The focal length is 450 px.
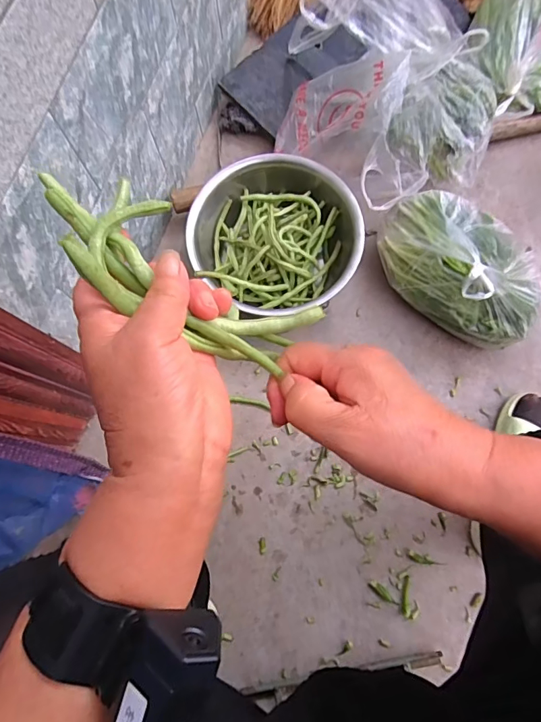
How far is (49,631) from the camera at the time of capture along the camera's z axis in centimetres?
19.1

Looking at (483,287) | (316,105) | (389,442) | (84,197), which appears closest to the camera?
(389,442)

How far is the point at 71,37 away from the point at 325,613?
0.766 meters

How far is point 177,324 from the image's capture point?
0.221 m

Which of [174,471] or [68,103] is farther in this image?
[68,103]

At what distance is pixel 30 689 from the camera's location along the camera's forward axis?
19.1 cm

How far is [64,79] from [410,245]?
0.493m

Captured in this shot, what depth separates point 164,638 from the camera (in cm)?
17.2

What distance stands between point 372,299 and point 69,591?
658 millimetres

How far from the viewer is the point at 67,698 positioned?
0.191m

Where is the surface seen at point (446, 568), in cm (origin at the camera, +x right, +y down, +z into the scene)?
(26.0, 30.5, 66.6)

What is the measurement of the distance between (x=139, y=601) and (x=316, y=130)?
0.724 m

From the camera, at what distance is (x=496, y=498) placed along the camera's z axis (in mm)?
219

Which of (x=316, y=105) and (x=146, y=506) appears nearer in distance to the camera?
(x=146, y=506)

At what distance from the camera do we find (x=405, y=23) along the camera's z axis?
0.690 m

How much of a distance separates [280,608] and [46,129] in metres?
0.669

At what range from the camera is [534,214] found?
0.795 metres

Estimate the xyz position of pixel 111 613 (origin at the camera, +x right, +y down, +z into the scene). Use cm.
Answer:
(-6.8, 10.8, 19.5)

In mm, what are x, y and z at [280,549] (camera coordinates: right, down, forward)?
(15, 282, 678)

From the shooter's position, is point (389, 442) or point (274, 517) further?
point (274, 517)

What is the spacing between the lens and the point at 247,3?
83.4 cm

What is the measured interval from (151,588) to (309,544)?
52.2 centimetres

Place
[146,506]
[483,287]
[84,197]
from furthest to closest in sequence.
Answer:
1. [483,287]
2. [84,197]
3. [146,506]
